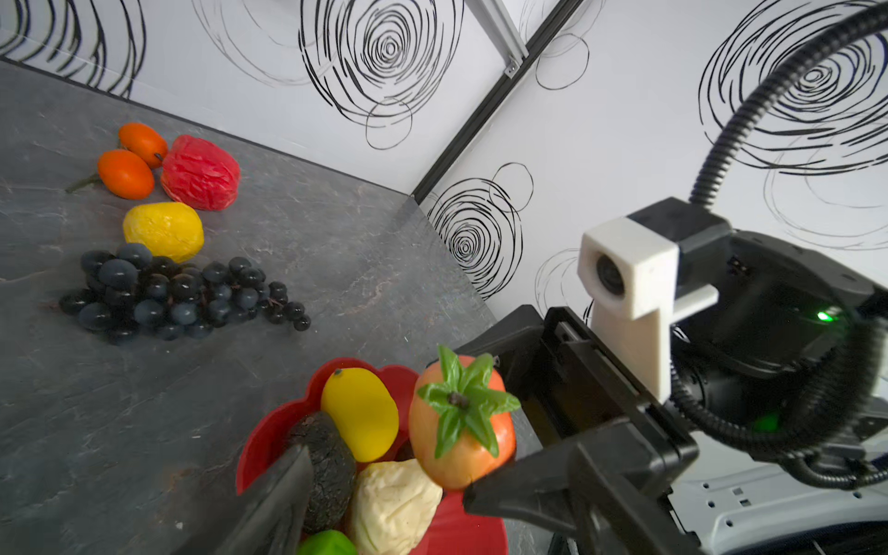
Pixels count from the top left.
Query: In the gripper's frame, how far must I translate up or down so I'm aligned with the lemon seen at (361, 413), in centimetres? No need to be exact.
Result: down 12 centimetres
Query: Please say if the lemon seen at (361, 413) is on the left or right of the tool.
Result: left
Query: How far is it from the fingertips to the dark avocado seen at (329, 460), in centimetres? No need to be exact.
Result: roughly 17 centimetres
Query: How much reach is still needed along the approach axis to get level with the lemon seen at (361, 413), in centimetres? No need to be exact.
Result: roughly 12 centimetres
